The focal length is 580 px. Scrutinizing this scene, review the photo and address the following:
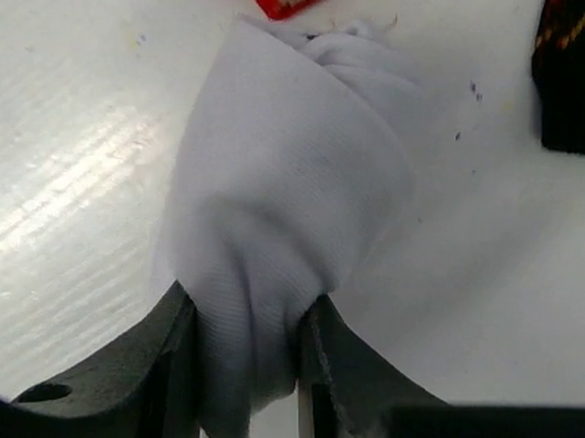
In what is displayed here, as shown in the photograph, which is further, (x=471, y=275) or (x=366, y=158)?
(x=471, y=275)

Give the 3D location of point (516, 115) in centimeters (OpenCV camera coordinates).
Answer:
(7.7, -3.5, 19.8)

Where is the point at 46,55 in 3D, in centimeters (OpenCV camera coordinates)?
(-8.0, -5.4, 18.5)

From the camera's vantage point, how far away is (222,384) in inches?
4.58

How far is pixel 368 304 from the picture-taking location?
0.665 ft

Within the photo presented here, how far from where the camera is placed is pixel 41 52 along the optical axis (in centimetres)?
18.5

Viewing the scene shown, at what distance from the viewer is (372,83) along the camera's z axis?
0.405ft

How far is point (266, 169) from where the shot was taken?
11.1 cm

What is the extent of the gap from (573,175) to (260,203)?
0.138m

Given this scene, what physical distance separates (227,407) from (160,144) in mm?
102

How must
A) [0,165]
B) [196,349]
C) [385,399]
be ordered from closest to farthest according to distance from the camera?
[385,399] → [196,349] → [0,165]

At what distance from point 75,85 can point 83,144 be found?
19 millimetres

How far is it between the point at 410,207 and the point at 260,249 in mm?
98

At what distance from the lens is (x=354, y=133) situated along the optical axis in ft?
0.365

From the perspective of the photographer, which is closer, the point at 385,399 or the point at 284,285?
the point at 385,399

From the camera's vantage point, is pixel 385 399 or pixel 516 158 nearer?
pixel 385 399

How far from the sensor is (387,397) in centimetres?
7.5

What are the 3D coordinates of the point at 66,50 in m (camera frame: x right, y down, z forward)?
(-0.074, -0.055, 0.186)

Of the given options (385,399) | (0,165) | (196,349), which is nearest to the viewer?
(385,399)

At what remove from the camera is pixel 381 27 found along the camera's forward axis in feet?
0.627

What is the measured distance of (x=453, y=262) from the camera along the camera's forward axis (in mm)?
203

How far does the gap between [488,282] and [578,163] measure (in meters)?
0.052

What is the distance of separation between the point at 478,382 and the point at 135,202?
0.138 m
